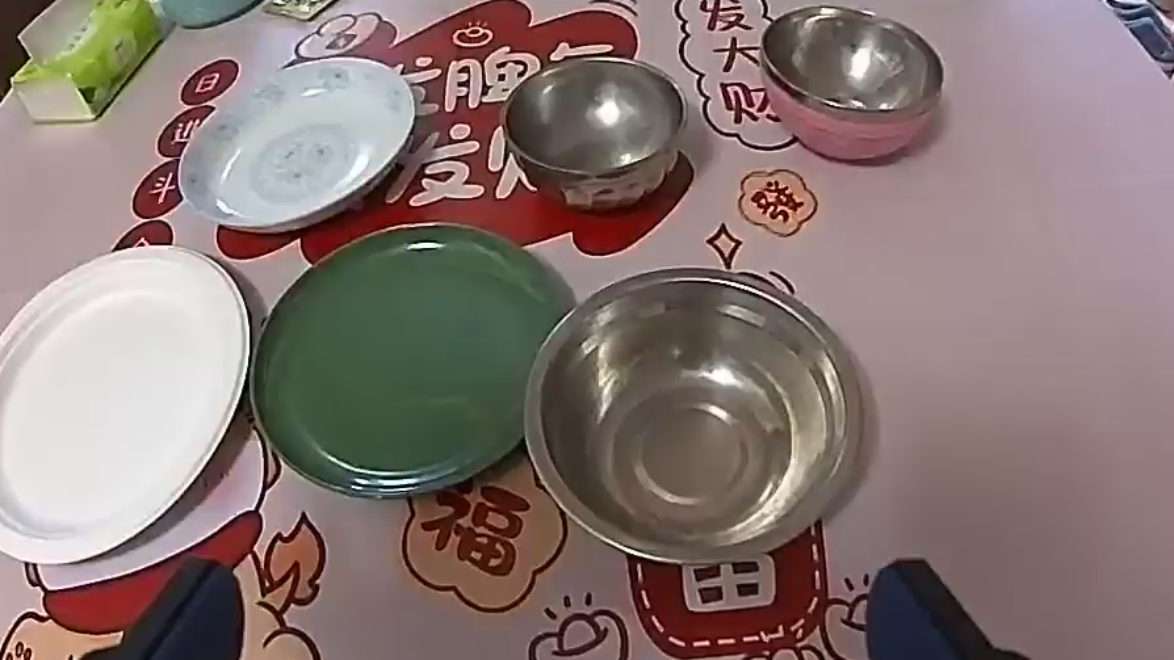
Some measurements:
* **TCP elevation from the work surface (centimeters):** 23.5
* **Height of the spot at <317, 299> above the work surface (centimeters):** 1.5
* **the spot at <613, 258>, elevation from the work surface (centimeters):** 0.0
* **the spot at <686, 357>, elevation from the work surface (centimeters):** 1.9
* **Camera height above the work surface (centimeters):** 36.1
